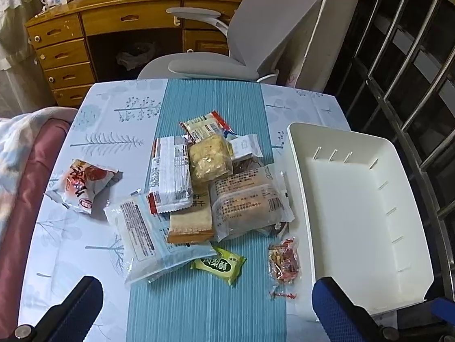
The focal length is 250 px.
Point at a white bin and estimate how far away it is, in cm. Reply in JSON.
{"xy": [360, 217], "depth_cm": 41.4}
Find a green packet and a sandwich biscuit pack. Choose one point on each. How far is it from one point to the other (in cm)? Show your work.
Green packet: pixel (218, 265), depth ~ 35.2 cm
Sandwich biscuit pack: pixel (190, 223), depth ~ 34.7 cm
Difference in the image plane ~ 7.3 cm
Depth difference = 35.2 - 34.7 = 0.5 cm
Distance = sqrt(difference in the image plane**2 + depth difference**2) = sqrt(7.3**2 + 0.5**2) = 7.3 cm
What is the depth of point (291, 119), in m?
0.522
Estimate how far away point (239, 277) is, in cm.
36.5
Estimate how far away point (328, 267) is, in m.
0.370
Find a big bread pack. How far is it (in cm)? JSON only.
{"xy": [247, 202], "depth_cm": 33.9}
